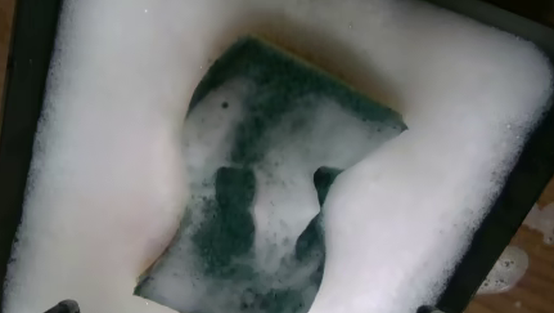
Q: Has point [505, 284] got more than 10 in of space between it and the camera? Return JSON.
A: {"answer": false}
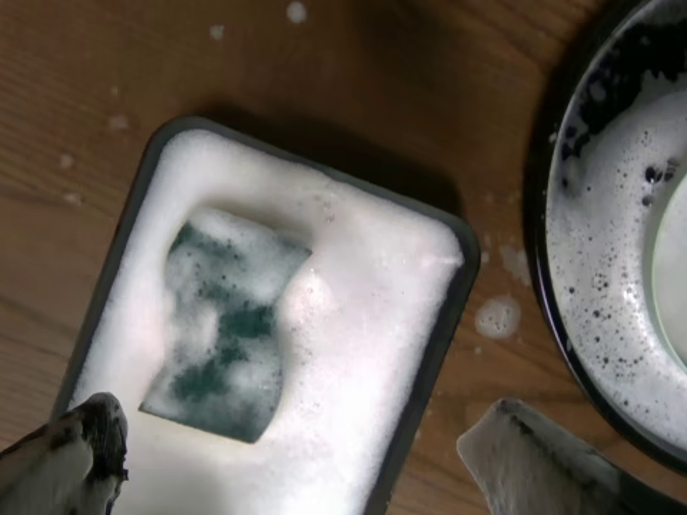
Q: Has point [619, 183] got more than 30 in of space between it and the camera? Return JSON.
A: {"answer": false}
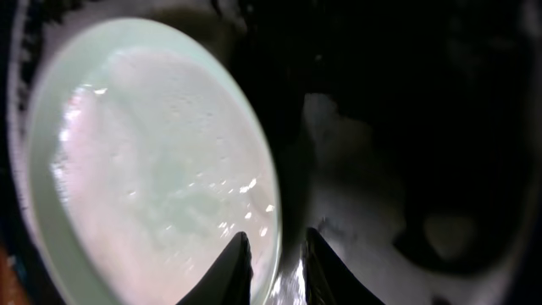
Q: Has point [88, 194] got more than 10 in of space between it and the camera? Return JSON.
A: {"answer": false}
